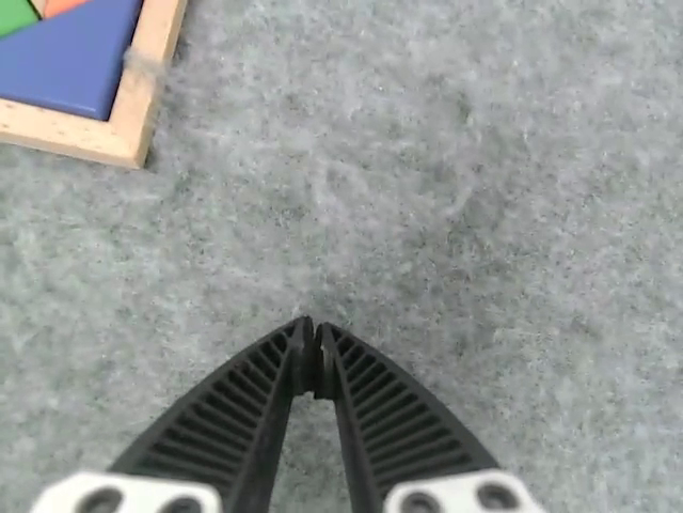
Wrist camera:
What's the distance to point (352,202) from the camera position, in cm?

I'd say 16.0 centimeters.

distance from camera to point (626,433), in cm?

16.5 centimeters, roughly.

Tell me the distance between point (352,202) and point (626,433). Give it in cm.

That's roughly 12.3 centimeters.

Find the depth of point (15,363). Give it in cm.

It's 13.1 centimeters away.

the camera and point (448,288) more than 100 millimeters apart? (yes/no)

Yes

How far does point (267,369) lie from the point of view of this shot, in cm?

About 11.4 centimeters.

